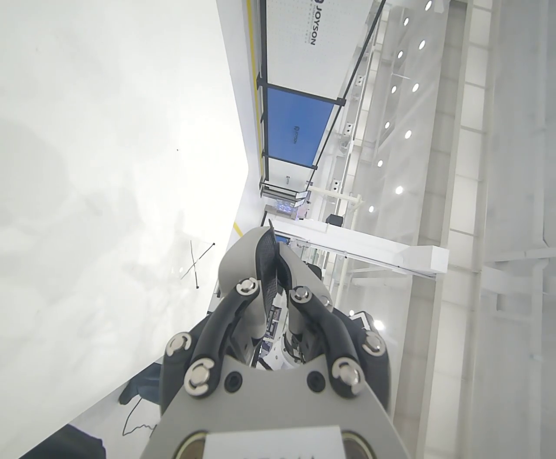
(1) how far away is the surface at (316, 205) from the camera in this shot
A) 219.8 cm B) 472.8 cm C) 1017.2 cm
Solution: B)
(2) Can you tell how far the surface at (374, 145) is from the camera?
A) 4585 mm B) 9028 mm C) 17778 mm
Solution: A)
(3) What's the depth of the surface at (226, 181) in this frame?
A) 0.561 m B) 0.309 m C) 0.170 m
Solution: A)
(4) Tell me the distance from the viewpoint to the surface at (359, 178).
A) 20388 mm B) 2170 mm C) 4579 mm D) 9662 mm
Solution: C)
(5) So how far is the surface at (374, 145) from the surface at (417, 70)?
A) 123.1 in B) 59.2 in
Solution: B)
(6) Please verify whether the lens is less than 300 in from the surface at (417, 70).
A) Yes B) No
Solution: A)
